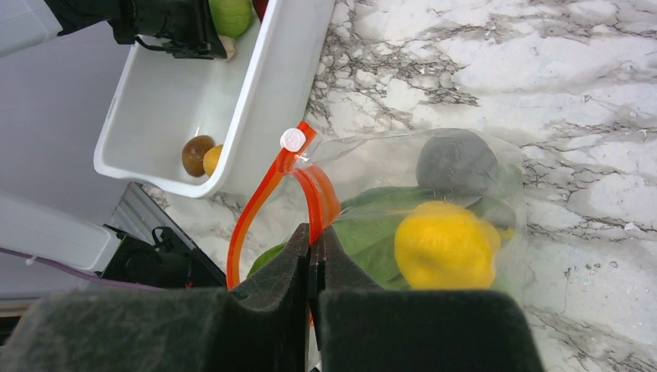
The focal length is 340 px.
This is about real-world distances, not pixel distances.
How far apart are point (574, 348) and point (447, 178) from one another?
19.1 cm

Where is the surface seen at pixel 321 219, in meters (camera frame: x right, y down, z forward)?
(-0.004, 0.012, 0.132)

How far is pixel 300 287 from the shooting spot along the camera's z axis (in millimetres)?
78

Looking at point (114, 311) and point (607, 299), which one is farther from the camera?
point (607, 299)

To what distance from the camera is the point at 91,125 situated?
63.6 centimetres

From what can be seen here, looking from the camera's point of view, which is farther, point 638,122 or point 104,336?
point 638,122

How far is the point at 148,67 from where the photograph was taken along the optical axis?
1.872 feet

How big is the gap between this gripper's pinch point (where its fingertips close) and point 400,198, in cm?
15.7

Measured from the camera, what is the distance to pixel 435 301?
0.110ft

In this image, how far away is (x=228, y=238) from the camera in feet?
1.789

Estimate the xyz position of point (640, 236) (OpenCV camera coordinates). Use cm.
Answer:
(27.5, 4.3, 29.5)

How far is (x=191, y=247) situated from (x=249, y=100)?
0.324 meters

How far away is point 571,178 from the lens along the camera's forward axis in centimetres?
33.1

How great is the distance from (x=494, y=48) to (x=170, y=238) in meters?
0.591

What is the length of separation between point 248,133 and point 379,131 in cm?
17.2

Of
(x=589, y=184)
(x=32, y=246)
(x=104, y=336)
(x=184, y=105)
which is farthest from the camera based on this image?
(x=184, y=105)

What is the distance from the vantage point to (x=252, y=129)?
404 mm

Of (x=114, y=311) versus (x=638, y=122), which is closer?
(x=114, y=311)

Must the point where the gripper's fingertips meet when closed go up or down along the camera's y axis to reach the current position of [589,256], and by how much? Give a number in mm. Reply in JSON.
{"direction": "down", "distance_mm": 46}

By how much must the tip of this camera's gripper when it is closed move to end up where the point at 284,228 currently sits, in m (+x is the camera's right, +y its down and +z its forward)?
(-0.061, 0.040, 0.344)

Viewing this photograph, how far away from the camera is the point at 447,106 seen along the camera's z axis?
0.413 metres

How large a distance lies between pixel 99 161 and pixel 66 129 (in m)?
0.170

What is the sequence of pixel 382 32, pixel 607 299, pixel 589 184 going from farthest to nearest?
pixel 382 32, pixel 589 184, pixel 607 299

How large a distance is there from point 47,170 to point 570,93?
82.2cm

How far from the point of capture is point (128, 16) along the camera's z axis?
40.4 centimetres

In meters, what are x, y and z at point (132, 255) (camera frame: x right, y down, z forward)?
(-0.280, 0.095, 0.470)

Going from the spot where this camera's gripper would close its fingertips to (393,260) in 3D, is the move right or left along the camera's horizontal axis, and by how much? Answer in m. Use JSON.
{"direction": "right", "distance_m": 0.055}
